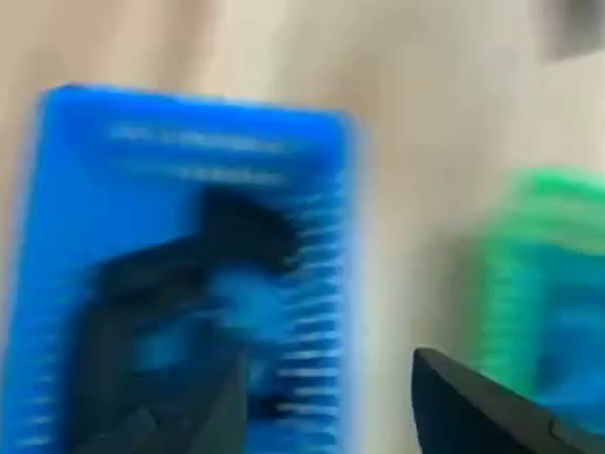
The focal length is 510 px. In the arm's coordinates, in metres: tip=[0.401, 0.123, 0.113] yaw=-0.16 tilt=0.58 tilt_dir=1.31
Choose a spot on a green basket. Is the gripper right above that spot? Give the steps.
Green basket: pixel (572, 211)
Where the gripper would land: (294, 372)
Offset right in the image ≈ 0.122 m
Offset up in the image ≈ 0.070 m
Image right, in the arm's axes = (cos(yaw), sin(yaw)) = (cos(-0.16), sin(-0.16)) = (0.987, -0.159)
Image up, in the arm's axes = (-sin(yaw), cos(yaw)) = (0.159, 0.987)
Move = offset right × image right + offset up × image up = 0.122 × (0.987, -0.159) + 0.070 × (0.159, 0.987) = (0.132, 0.050) m
Target = tip + move = (0.401, 0.123) + (0.132, 0.050) = (0.533, 0.173) m
Length of the move = √(0.132² + 0.050²) = 0.141 m
Lined up (within 0.02 m)? 0.141 ≥ 0.02, so no
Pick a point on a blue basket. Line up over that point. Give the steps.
Blue basket: pixel (135, 146)
Where the gripper would land: (294, 372)
Offset right in the image ≈ -0.066 m
Offset up in the image ≈ 0.091 m
Image right, in the arm's axes = (cos(yaw), sin(yaw)) = (cos(-0.16), sin(-0.16)) = (0.987, -0.159)
Image up, in the arm's axes = (-sin(yaw), cos(yaw)) = (0.159, 0.987)
Move = offset right × image right + offset up × image up = -0.066 × (0.987, -0.159) + 0.091 × (0.159, 0.987) = (-0.051, 0.100) m
Target = tip + move = (0.401, 0.123) + (-0.051, 0.100) = (0.350, 0.223) m
Length of the move = √((-0.051)² + 0.100²) = 0.112 m
Already lined up (within 0.02 m)? 0.112 ≥ 0.02, so no
